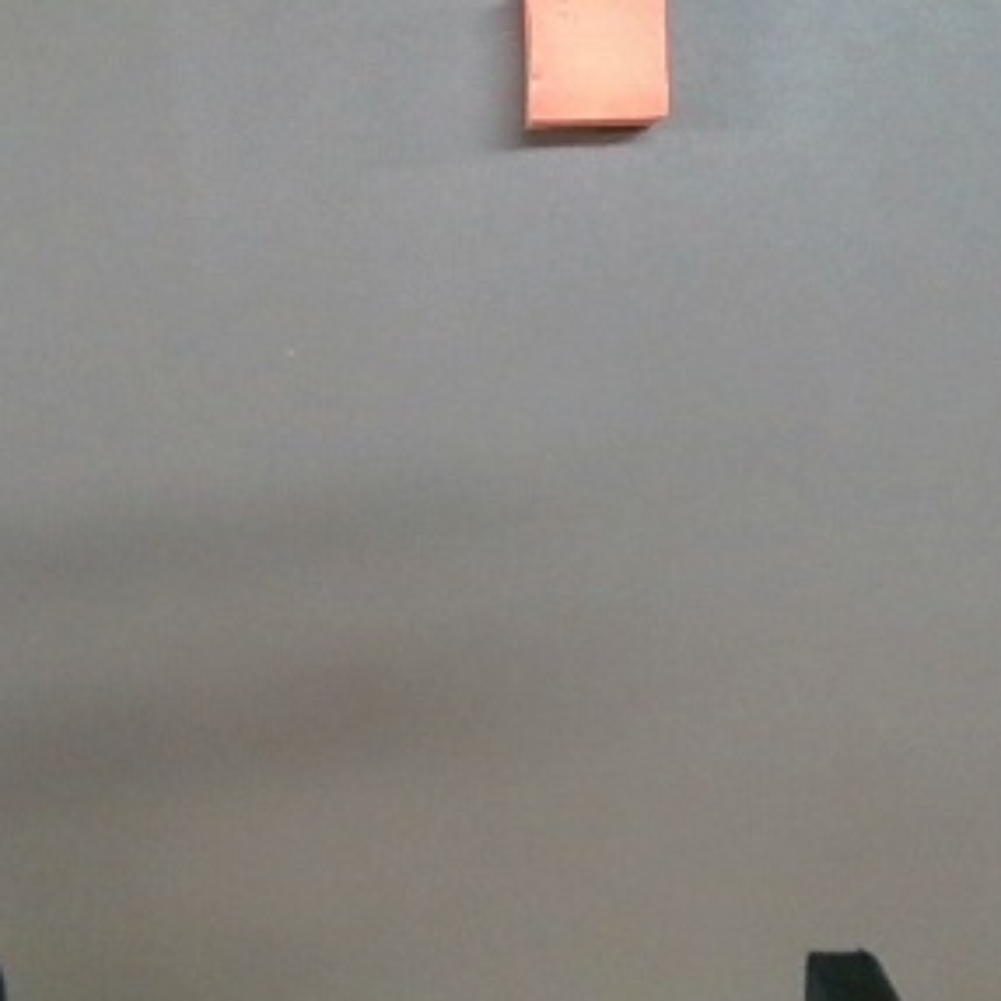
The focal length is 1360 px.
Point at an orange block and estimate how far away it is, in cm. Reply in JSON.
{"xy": [596, 47], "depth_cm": 58.2}
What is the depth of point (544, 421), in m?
0.661
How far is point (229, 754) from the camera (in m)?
0.693
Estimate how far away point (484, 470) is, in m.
0.665
